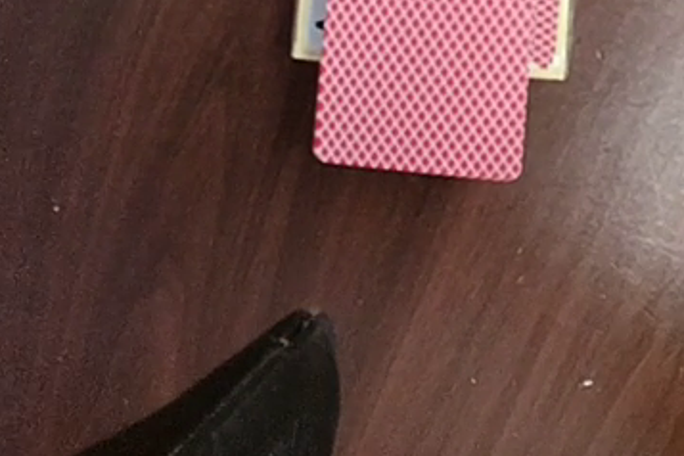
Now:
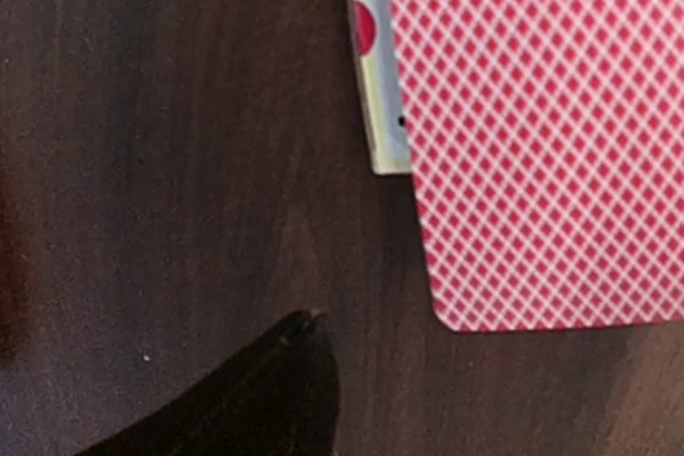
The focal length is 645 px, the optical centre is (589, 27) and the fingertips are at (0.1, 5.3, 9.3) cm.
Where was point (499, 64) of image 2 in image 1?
[386, 2]
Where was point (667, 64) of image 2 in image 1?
[486, 22]
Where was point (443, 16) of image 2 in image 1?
out of view
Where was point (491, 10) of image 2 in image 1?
out of view
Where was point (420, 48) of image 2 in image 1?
out of view
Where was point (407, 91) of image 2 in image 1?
[326, 4]
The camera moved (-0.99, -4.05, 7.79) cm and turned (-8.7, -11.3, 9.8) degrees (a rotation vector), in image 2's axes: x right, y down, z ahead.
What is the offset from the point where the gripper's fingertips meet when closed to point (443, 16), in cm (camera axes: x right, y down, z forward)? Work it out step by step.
In image 1: out of view, so can't triangulate
Depth ≈ 11.2 cm
Right of the camera = (x - centre x) × depth / focal length = (443 - 589) × 11.2 / 645 = -2.5 cm
Down from the camera = (y - centre y) × depth / focal length = (16 - 27) × 11.2 / 645 = -0.2 cm
From the fingertips = (right, down, depth) - fingertips = (-2.5, -0.2, 11.2) - (0.1, 5.3, 9.3) = (-2.6, -5.5, 1.9) cm
Would closing now pinch that exact spot? no
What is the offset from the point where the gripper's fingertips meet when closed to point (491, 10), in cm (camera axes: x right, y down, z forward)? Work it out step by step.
In image 1: out of view, so can't triangulate
Depth ≈ 11.2 cm
Right of the camera = (x - centre x) × depth / focal length = (491 - 589) × 11.2 / 645 = -1.7 cm
Down from the camera = (y - centre y) × depth / focal length = (10 - 27) × 11.2 / 645 = -0.3 cm
From the fingertips = (right, down, depth) - fingertips = (-1.7, -0.3, 11.2) - (0.1, 5.3, 9.3) = (-1.8, -5.6, 1.9) cm
Would closing now pinch that exact spot? no
